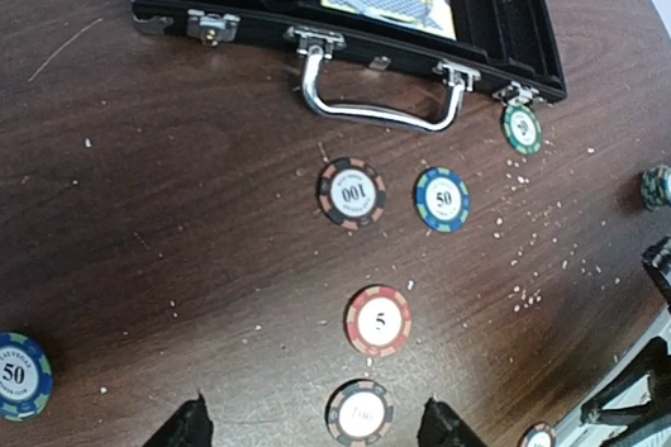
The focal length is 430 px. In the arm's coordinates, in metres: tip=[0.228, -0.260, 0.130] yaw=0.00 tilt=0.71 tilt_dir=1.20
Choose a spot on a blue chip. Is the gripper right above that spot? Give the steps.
Blue chip: at (442, 194)
Spot straight below the gripper: (244, 359)
Offset right in the picture ≈ 0.118 m
Offset up in the picture ≈ 0.095 m
Picture right, in the arm's axes = (cos(yaw), sin(yaw)) = (cos(0.00), sin(0.00)) = (1.000, 0.000)
Picture up, in the arm's axes = (-sin(yaw), cos(yaw)) = (0.000, 1.000)
Move = offset right × picture right + offset up × picture up = 0.118 × (1.000, 0.000) + 0.095 × (0.000, 1.000) = (0.118, 0.095) m
Goal = tip + move = (0.228, -0.260) + (0.118, 0.095) = (0.346, -0.165) m
Distance to move = √(0.118² + 0.095²) = 0.151 m
Lined up (within 0.02 m)? 0.151 ≥ 0.02, so no
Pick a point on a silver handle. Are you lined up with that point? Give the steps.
Silver handle: at (366, 114)
Spot straight below the gripper: (244, 359)
Offset right in the picture ≈ 0.064 m
Offset up in the picture ≈ 0.136 m
Picture right, in the arm's axes = (cos(yaw), sin(yaw)) = (cos(0.00), sin(0.00)) = (1.000, 0.000)
Picture up, in the arm's axes = (-sin(yaw), cos(yaw)) = (0.000, 1.000)
Move = offset right × picture right + offset up × picture up = 0.064 × (1.000, 0.000) + 0.136 × (0.000, 1.000) = (0.064, 0.136) m
Goal = tip + move = (0.228, -0.260) + (0.064, 0.136) = (0.292, -0.124) m
Distance to move = √(0.064² + 0.136²) = 0.150 m
Lined up (within 0.02 m)? 0.150 ≥ 0.02, so no
